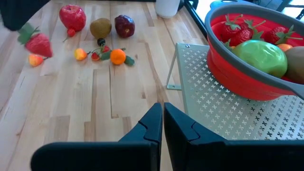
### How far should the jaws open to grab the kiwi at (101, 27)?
~6.8 cm

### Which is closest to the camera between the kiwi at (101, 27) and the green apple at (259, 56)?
the green apple

